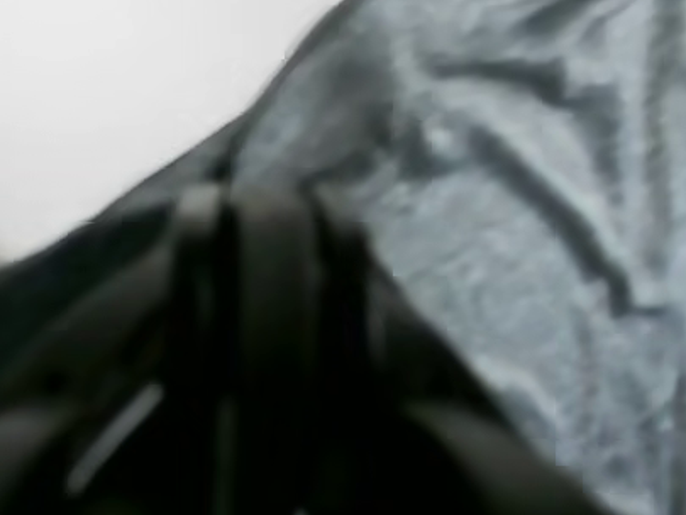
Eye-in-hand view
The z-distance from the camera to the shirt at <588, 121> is 370 mm.
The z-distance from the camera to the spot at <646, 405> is 454 mm.
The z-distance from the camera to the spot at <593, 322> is 399 mm.
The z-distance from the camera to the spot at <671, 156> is 428 mm.
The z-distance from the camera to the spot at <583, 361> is 396 mm.
